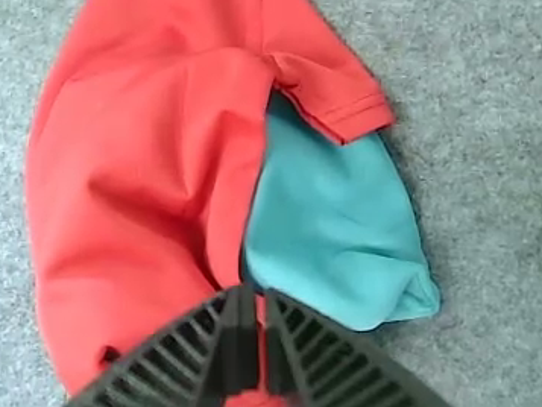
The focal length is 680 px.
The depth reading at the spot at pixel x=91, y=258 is 10 in.
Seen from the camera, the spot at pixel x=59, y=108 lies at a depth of 12 in.
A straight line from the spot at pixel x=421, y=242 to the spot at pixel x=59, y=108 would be 7 in long.
